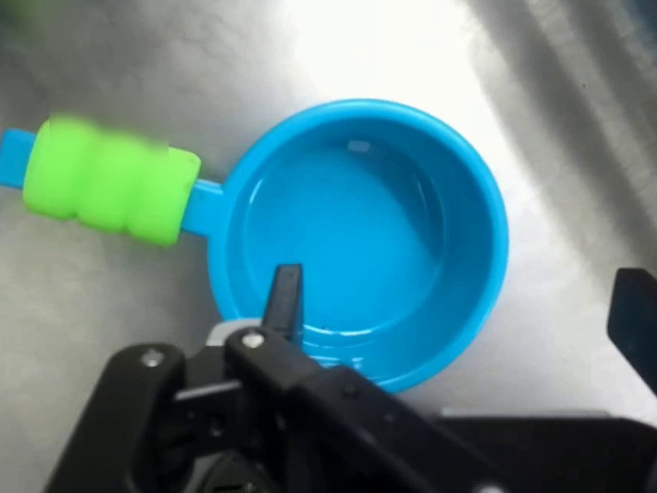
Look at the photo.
Question: Please determine how far apart the blue pot at 356,230 and the bright green grip at 108,183 are. Tell me briefly.
Answer: Roughly 102 mm.

Question: Judging by the image, how wide do you think the bright green grip at 108,183 is? Tell me briefly.
Answer: 35 mm

Question: The blue pot at 356,230 or the bright green grip at 108,183, farther from camera? Tell me briefly.
Answer: That's the blue pot.

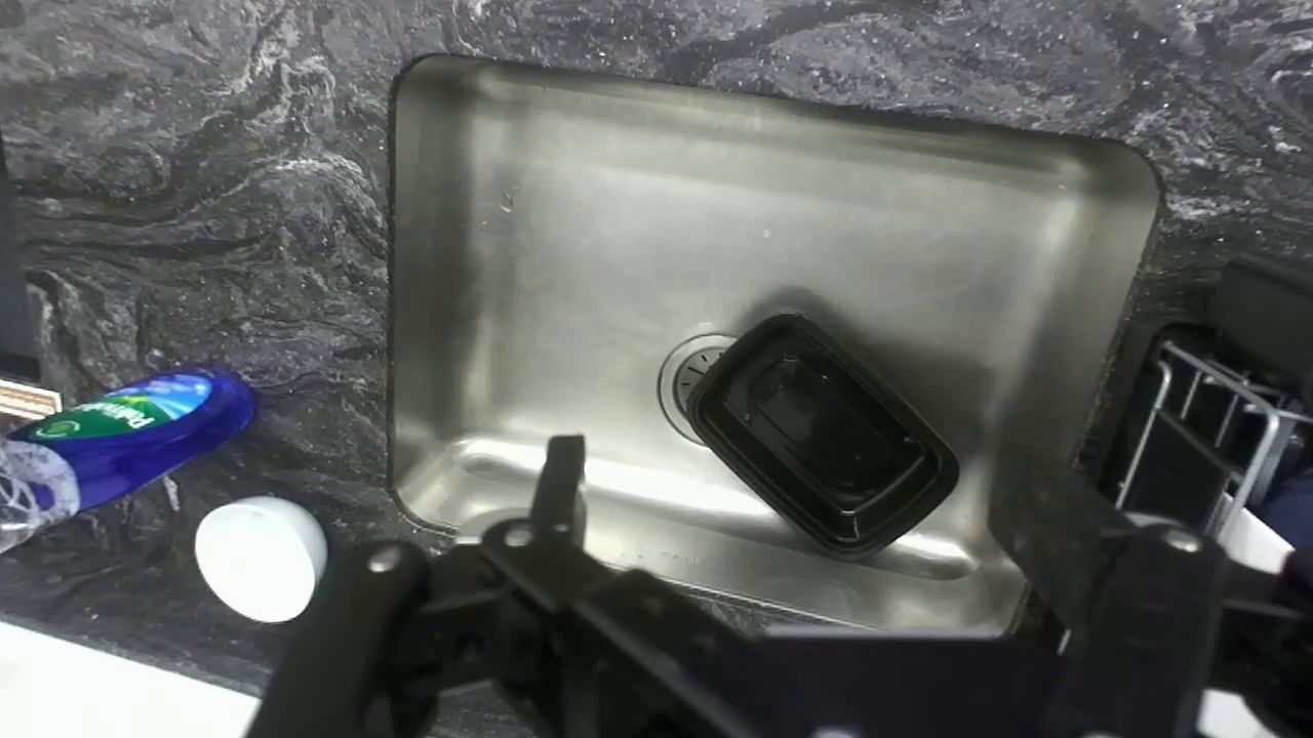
Question: Please determine how far apart the silver steel sink at 617,257 and the black plastic tub at 825,437 are. Tell me briefly.
Answer: Roughly 256 mm.

Question: Judging by the image, how wide do you think the black plastic tub at 825,437 is? Tell me briefly.
Answer: 145 mm

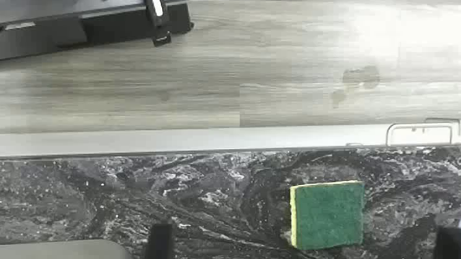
Question: Judging by the image, how wide do you think the sponge at 328,215 is? Tell me briefly.
Answer: 86 mm

